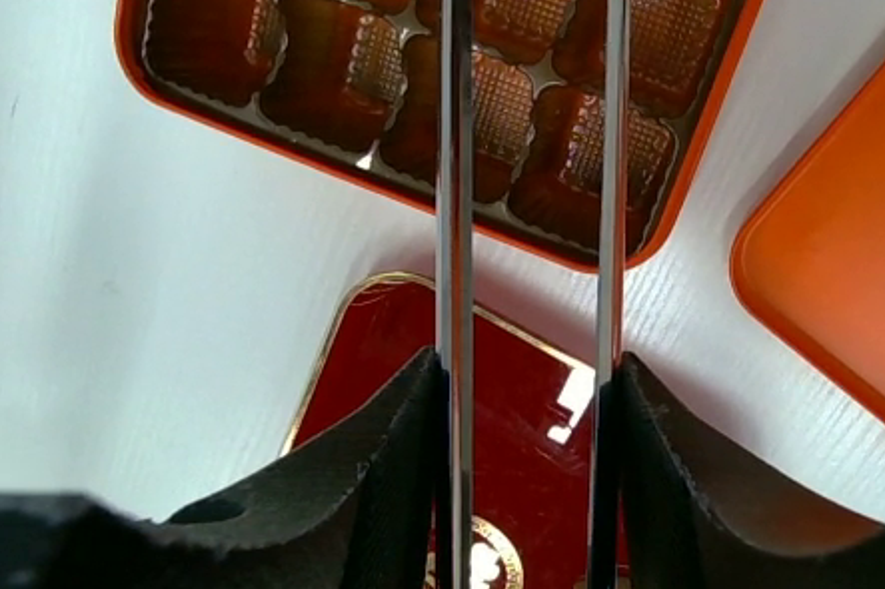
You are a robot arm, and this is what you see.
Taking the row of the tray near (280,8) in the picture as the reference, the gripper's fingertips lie below it.
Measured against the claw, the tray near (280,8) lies left.
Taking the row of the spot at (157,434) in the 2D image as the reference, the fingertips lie above it.
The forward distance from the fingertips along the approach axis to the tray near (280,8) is 5.1 in.
